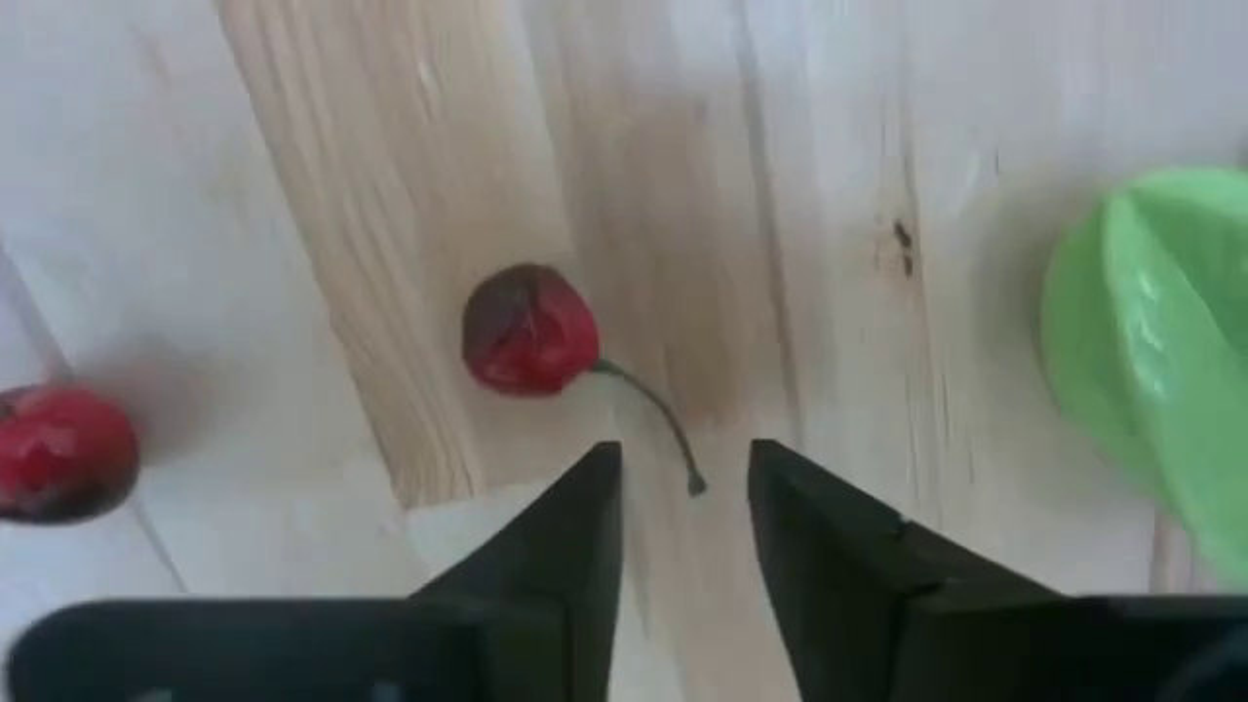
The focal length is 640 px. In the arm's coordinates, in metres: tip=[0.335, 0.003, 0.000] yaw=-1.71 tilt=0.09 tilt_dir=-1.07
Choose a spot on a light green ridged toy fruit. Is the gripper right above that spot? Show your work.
Light green ridged toy fruit: at (1145, 281)
Where the gripper would land: (677, 433)
Error right in the picture ≈ 0.069 m
Error up in the picture ≈ 0.032 m
Picture right, in the arm's axes = (cos(yaw), sin(yaw)) = (cos(-1.71), sin(-1.71)) = (-0.139, -0.990)
Picture up, in the arm's axes = (-sin(yaw), cos(yaw)) = (0.990, -0.139)
Move = error right × picture right + error up × picture up = 0.069 × (-0.139, -0.990) + 0.032 × (0.990, -0.139) = (0.022, -0.073) m
Target = tip + move = (0.335, 0.003) + (0.022, -0.073) = (0.357, -0.070) m
Distance to move = √(0.022² + (-0.073)²) = 0.076 m
Lined up (within 0.02 m)? 0.076 ≥ 0.02, so no
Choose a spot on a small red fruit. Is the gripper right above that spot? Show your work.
Small red fruit: at (67, 435)
Where the gripper would land: (677, 433)
Error right in the picture ≈ -0.093 m
Error up in the picture ≈ 0.011 m
Picture right, in the arm's axes = (cos(yaw), sin(yaw)) = (cos(-1.71), sin(-1.71)) = (-0.139, -0.990)
Picture up, in the arm's axes = (-sin(yaw), cos(yaw)) = (0.990, -0.139)
Move = error right × picture right + error up × picture up = -0.093 × (-0.139, -0.990) + 0.011 × (0.990, -0.139) = (0.024, 0.091) m
Target = tip + move = (0.335, 0.003) + (0.024, 0.091) = (0.359, 0.094) m
Distance to move = √(0.024² + 0.091²) = 0.094 m
Lined up (within 0.02 m)? 0.094 ≥ 0.02, so no
